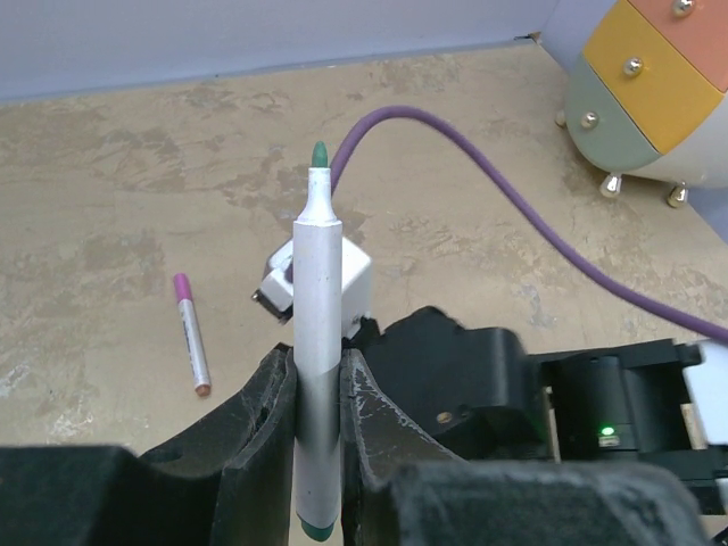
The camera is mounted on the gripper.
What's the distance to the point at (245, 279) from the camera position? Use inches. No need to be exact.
19 in
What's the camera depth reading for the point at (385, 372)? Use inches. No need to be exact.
8 in
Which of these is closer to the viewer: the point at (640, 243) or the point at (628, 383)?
The point at (628, 383)
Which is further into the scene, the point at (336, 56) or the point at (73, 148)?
The point at (336, 56)
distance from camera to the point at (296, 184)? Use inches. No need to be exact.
23 in
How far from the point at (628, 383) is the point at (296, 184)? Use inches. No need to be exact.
17 in
